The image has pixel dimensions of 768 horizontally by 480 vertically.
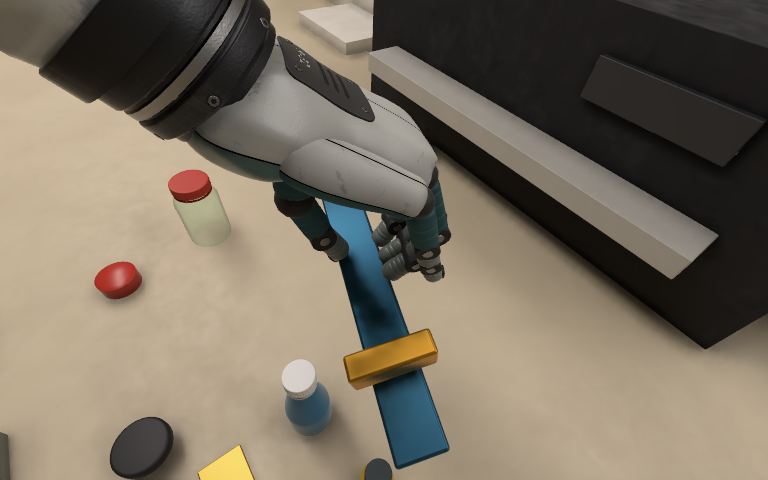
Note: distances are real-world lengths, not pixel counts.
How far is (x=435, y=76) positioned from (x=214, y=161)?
69.6 cm

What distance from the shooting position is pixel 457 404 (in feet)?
1.56

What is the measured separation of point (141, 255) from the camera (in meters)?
0.60

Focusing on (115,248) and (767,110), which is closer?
(767,110)

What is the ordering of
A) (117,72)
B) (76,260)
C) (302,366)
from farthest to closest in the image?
1. (76,260)
2. (302,366)
3. (117,72)

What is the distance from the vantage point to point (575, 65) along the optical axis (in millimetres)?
529

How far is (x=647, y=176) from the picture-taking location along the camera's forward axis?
0.51 m

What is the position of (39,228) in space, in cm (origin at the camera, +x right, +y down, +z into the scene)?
(-60.4, -2.0, 63.0)

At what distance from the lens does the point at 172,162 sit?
0.77 meters

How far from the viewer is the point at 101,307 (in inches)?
21.15

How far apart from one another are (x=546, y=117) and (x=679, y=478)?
527mm

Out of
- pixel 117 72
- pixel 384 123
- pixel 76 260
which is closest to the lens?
pixel 117 72

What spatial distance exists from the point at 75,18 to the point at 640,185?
0.63 metres

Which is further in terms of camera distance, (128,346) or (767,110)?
(128,346)

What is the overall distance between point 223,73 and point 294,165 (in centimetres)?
3.5

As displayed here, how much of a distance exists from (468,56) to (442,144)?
0.20 meters

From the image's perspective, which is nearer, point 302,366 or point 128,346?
point 302,366

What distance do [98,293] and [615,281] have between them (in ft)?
2.77

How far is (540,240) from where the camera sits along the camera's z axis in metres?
0.68

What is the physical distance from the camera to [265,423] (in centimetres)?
44.6

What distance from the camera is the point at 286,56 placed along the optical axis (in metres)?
0.13

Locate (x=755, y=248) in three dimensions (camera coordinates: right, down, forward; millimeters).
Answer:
(462, 11, 446)

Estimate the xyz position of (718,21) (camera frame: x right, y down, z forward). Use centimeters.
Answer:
(38.9, -25.4, 41.7)
